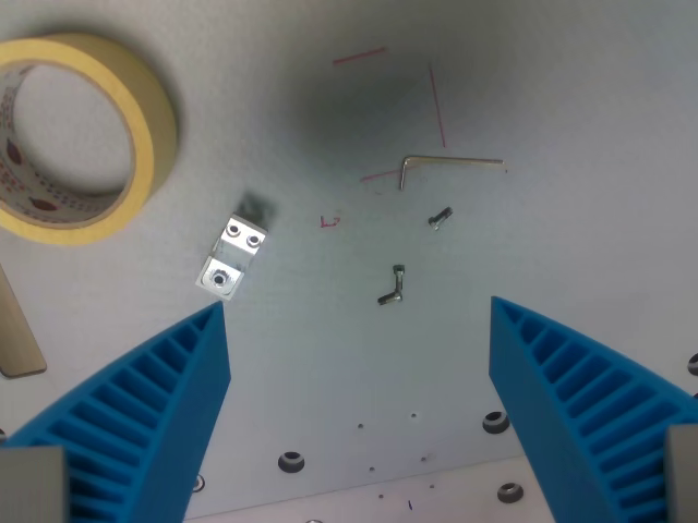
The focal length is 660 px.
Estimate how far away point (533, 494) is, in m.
0.461
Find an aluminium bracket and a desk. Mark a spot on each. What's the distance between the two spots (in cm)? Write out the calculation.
Aluminium bracket: pixel (232, 256), depth ≈ 36.1 cm
Desk: pixel (567, 87), depth ≈ 35.5 cm
Difference across the image ≈ 20.2 cm
Depth difference = 36.1 - 35.5 = 0.6 cm
Total distance = √(difference across the image² + depth difference²) = √(20.2² + 0.6²) = 20.2 cm
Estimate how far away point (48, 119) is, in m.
0.356
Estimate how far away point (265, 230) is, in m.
0.351
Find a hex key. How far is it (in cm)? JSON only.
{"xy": [444, 159], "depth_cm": 36.9}
